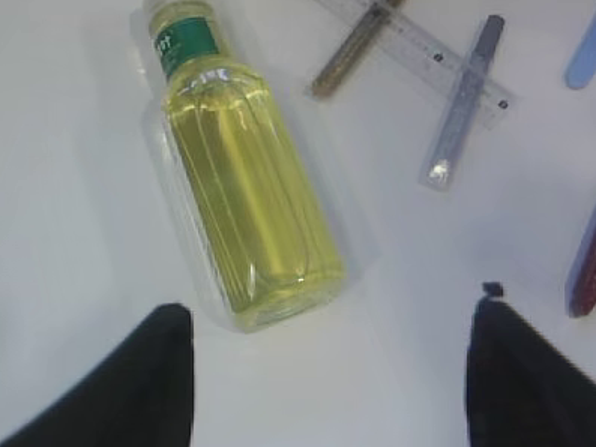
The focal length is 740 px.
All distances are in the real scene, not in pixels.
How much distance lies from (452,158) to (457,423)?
0.492ft

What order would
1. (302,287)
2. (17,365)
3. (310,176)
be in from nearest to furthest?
(302,287) < (17,365) < (310,176)

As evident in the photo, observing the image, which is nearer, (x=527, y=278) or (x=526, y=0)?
(x=527, y=278)

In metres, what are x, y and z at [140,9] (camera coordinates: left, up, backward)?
(0.102, 0.139, -0.474)

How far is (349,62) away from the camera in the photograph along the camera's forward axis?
45.6cm

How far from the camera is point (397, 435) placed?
1.275 ft

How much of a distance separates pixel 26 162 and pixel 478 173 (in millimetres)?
266

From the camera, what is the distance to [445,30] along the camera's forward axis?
47.7cm

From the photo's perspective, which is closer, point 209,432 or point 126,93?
point 209,432

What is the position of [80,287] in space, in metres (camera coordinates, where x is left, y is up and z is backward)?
(0.118, -0.034, -0.410)

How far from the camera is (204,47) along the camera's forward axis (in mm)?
407

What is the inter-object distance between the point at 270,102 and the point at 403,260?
116mm

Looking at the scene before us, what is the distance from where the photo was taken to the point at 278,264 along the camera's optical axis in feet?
1.171

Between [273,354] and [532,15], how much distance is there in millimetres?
281

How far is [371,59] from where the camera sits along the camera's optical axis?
465mm

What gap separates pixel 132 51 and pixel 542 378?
413 millimetres

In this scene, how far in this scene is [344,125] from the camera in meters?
0.449

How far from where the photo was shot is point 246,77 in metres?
0.398

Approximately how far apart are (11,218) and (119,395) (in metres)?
0.360

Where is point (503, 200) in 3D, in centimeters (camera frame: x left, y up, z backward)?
(-12.2, 1.4, -43.5)

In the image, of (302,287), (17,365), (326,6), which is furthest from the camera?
(326,6)

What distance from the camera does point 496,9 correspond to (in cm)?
48.3
